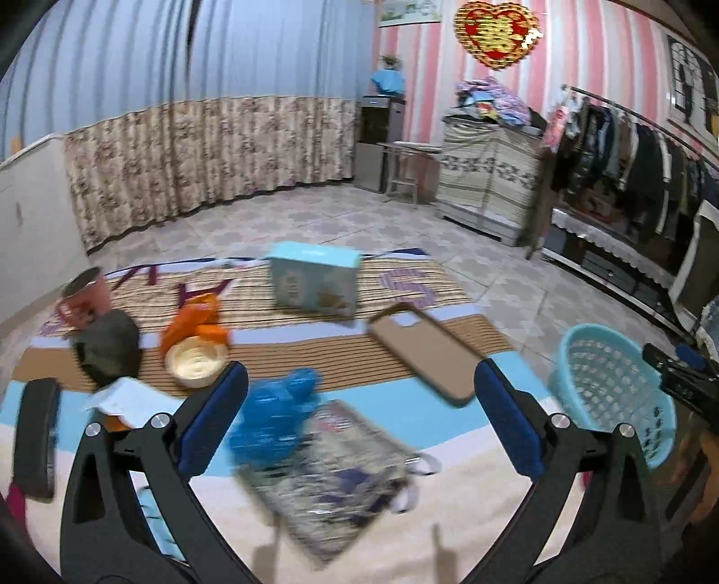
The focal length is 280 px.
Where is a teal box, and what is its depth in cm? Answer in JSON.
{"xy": [315, 281], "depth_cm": 32.3}
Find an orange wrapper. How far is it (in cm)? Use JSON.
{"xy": [196, 320], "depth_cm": 26.3}
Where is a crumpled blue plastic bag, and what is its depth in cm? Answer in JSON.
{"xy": [274, 413], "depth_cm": 16.6}
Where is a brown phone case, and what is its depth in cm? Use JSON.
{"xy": [427, 355], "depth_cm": 28.8}
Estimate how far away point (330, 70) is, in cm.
216.6
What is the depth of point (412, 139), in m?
2.584
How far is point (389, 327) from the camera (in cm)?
32.5
